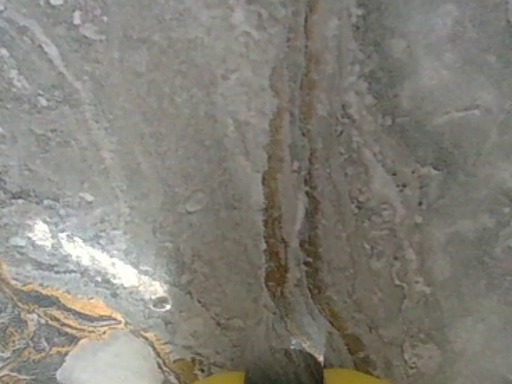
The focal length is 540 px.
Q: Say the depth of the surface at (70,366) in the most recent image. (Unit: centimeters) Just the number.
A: 9.9
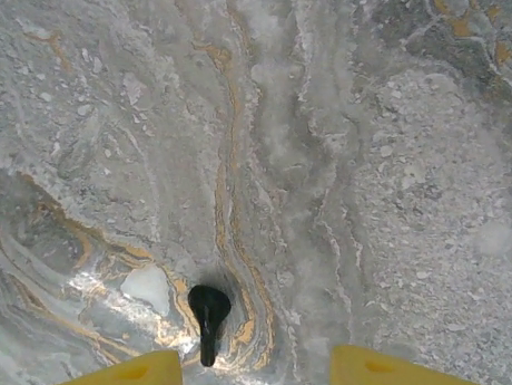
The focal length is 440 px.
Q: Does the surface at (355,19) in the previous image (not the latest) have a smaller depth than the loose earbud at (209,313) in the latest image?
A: Yes
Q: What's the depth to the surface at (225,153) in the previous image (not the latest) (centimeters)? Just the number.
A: 8.2
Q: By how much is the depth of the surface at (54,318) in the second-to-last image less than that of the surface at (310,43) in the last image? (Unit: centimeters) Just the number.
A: 5.1
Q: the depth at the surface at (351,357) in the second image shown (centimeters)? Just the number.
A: 8.2
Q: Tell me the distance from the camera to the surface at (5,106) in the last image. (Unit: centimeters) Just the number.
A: 16.6
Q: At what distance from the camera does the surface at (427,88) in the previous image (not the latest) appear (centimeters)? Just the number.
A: 7.5
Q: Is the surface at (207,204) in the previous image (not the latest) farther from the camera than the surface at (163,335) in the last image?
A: No
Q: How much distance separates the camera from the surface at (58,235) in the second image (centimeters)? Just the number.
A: 17.1
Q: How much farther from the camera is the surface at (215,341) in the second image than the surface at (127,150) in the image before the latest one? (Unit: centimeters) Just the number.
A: 8.4
